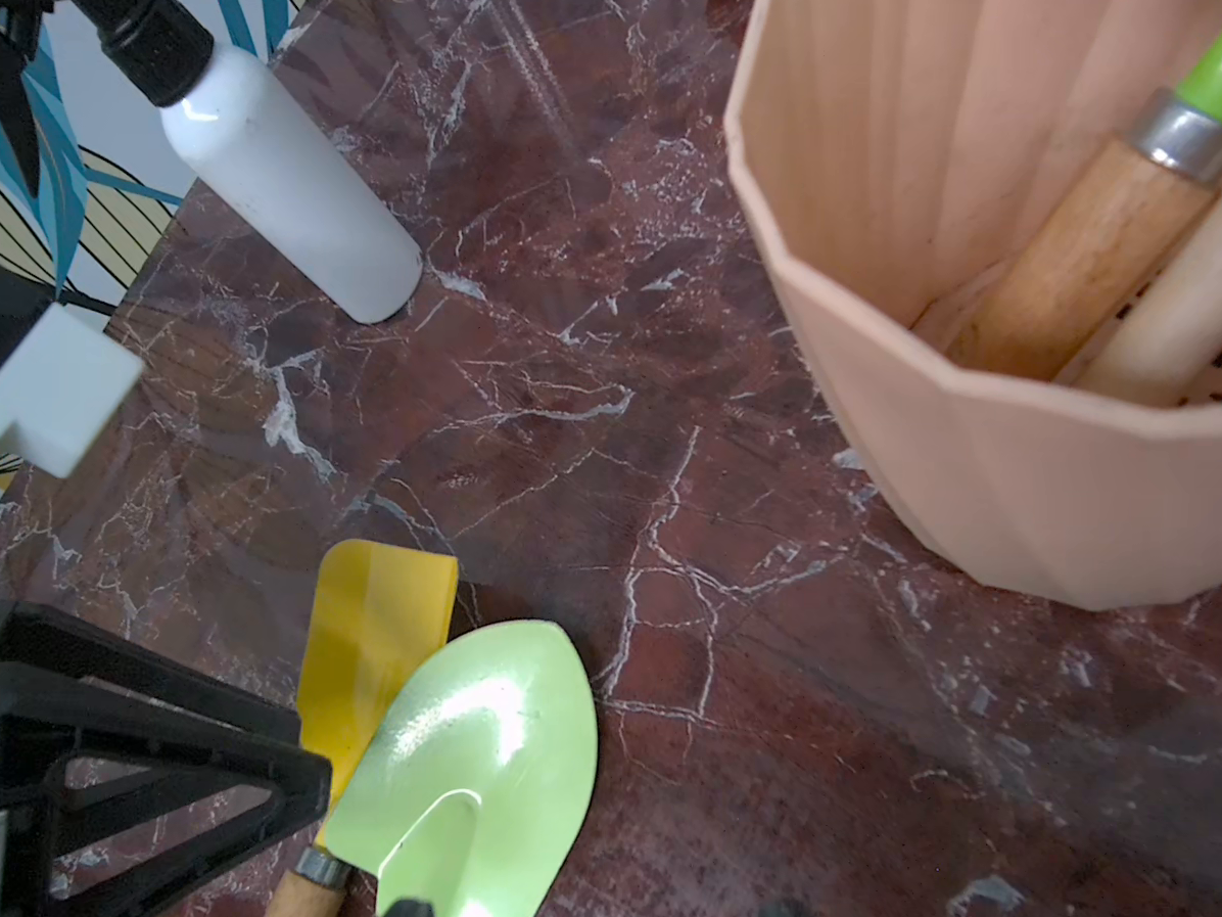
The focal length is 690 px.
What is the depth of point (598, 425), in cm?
26.5
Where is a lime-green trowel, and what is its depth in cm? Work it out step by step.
Location: (461, 810)
Edge pixels: (383, 720), (579, 827)
Apparent size = √((579 - 383)² + (827 - 720)²) = 223 px
Physical size ≈ 7.7 cm
Depth = focal length × physical size / apparent size = 690 × 7.7 / 223 = 23.8 cm
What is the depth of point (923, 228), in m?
0.194
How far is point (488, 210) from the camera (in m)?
0.336
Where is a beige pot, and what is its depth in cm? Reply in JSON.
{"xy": [945, 69], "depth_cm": 16.5}
